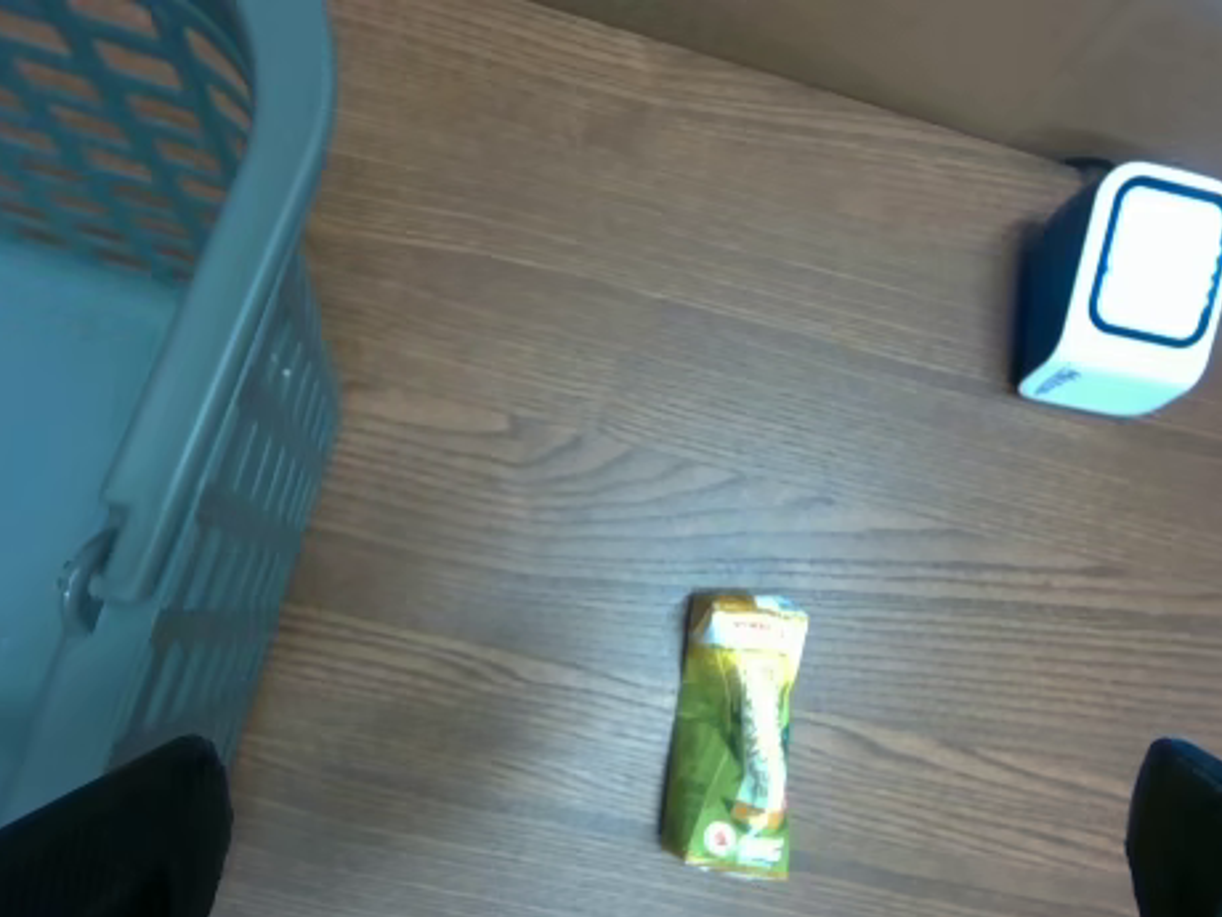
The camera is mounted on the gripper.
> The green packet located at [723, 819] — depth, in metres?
0.414 m
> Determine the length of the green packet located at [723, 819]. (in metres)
0.131 m
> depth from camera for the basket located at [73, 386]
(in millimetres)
428 mm
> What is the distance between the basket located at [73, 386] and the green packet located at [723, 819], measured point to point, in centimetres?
38.7 cm
